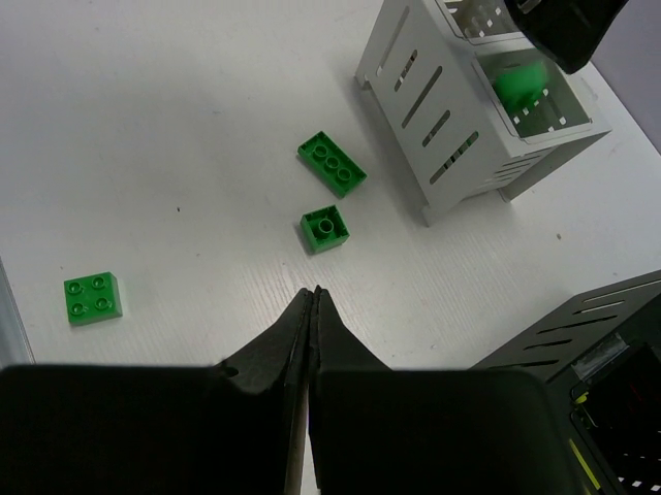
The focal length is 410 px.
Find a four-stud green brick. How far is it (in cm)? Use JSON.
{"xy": [93, 297], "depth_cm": 29.4}
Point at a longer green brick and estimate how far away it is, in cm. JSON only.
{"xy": [333, 165], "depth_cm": 39.2}
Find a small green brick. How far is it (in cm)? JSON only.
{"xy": [325, 228], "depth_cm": 36.4}
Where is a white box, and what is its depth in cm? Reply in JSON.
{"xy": [413, 113], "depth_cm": 36.9}
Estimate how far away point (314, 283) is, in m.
0.35
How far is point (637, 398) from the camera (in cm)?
27.6
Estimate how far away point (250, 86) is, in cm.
40.6
